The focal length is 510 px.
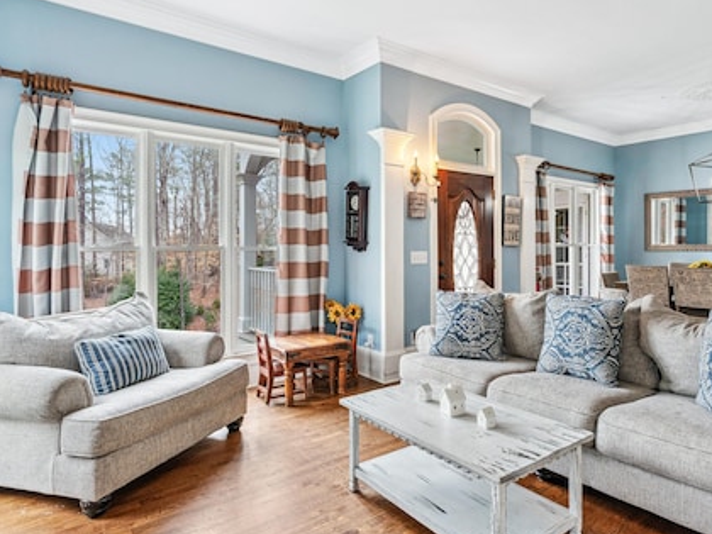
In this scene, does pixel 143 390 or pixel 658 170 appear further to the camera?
pixel 658 170

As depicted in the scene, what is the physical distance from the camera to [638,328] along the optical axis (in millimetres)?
2637

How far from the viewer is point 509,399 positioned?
2.62 meters

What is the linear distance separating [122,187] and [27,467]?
7.04 feet

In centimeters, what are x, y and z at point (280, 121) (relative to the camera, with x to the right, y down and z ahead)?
(-61, -123, 442)

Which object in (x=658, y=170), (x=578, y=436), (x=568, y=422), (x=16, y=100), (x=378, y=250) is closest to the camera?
(x=578, y=436)

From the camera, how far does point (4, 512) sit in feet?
8.09

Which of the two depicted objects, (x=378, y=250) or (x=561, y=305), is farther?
(x=378, y=250)

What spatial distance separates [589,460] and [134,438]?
2160 millimetres

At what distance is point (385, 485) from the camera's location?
2274 millimetres

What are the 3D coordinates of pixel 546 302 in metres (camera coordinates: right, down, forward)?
(1.22, 0.23, 3.07)

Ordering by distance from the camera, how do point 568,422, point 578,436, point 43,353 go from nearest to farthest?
point 578,436
point 568,422
point 43,353

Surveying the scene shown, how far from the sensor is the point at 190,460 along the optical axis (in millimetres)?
2962

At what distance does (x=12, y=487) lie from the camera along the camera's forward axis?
8.43 feet

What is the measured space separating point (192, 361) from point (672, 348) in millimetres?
2810

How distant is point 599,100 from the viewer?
556 cm

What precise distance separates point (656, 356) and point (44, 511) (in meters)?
3.06

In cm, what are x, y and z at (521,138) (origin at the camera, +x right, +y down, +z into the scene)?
(181, -140, 534)

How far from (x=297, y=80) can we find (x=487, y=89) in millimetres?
1884

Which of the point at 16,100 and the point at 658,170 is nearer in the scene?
the point at 16,100

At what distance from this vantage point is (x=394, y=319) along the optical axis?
4401mm

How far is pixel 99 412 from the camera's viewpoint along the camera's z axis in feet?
8.11

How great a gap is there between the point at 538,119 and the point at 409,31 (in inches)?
109
